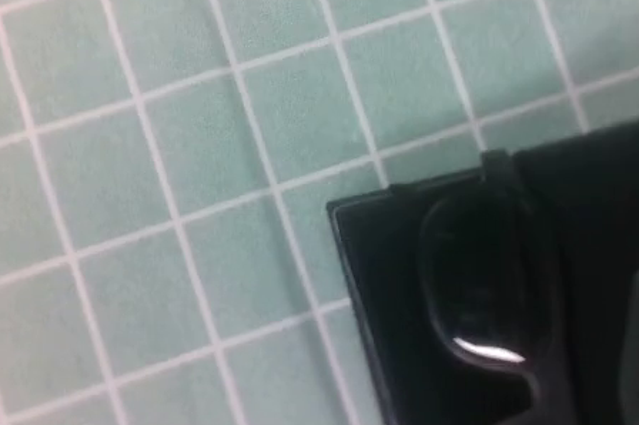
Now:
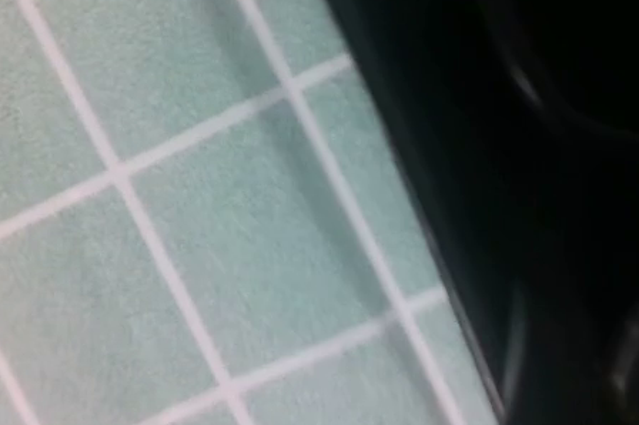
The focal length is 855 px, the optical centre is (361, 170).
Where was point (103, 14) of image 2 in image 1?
[224, 262]
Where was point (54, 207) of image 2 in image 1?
[178, 361]
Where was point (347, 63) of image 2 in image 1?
[346, 303]
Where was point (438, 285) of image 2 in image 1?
out of view
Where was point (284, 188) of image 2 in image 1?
[304, 365]
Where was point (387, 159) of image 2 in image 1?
[360, 356]
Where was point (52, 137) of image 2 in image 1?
[185, 323]
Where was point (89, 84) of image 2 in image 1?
[210, 297]
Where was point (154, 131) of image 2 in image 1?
[240, 326]
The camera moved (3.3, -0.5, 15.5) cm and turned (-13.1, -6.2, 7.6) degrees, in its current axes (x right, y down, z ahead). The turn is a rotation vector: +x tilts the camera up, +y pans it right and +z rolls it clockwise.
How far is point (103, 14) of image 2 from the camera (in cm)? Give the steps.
Same point in image 1: (224, 262)
Lens distortion: small
With the camera's turn undone = (224, 262) rotated by (13.1, 6.2, -7.6) degrees = (318, 77)
Shift in x = 318 - 103 = 215 px
Pixels from centre = 318 - 361 = -43 px
Depth = (focal length * move right - pixels from centre * move ahead) / shift = (855 * 3.3 - (-43) * 15.5) / 215 = (2821.5 - (-666.5)) / 215 = 3488 / 215 = 16.2 cm
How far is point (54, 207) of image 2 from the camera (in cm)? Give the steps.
Same point in image 1: (178, 361)
Lens distortion: small
With the camera's turn undone = (178, 361) rotated by (13.1, 6.2, -7.6) degrees = (289, 177)
Shift in x = 289 - 54 = 235 px
Pixels from centre = 289 - 361 = -72 px
Depth = (focal length * move right - pixels from centre * move ahead) / shift = (855 * 3.3 - (-72) * 15.5) / 235 = (2821.5 - (-1116)) / 235 = 3937.5 / 235 = 16.8 cm
